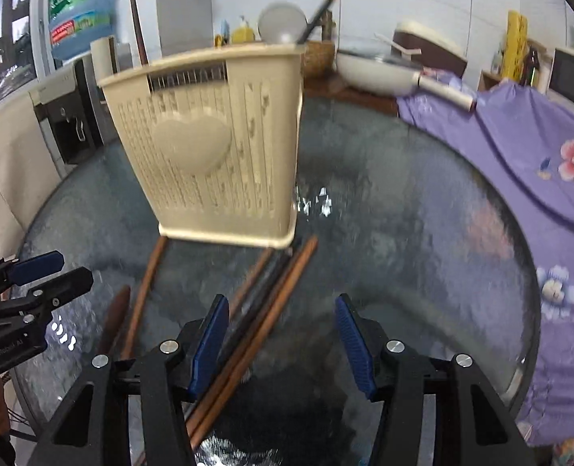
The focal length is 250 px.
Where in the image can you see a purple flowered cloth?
(522, 145)

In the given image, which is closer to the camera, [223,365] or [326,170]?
[223,365]

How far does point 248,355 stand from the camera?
0.145 m

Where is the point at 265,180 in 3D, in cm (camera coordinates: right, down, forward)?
(-1.5, -3.6, 16.6)

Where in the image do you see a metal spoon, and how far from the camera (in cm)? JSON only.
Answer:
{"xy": [282, 24], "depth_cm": 80.3}

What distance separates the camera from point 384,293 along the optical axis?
0.184 metres

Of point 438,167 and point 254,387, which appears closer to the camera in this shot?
point 254,387

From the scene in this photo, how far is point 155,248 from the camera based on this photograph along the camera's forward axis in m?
0.205

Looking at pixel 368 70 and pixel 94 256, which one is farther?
pixel 368 70

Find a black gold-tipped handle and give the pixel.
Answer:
[323, 5]

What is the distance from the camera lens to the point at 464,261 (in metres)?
0.204

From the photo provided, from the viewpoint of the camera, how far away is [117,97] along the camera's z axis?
12.0cm

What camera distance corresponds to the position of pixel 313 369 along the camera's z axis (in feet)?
0.470

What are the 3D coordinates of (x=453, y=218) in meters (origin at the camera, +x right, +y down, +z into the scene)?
(0.202, -0.018, 0.250)

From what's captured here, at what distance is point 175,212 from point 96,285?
109mm

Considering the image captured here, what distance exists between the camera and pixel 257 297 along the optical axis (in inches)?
7.14

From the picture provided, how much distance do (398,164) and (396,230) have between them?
0.481 ft

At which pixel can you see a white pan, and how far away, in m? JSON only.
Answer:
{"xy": [377, 76], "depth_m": 0.553}

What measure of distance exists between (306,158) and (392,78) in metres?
0.472

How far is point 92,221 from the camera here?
0.241m

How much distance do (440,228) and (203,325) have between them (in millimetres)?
256
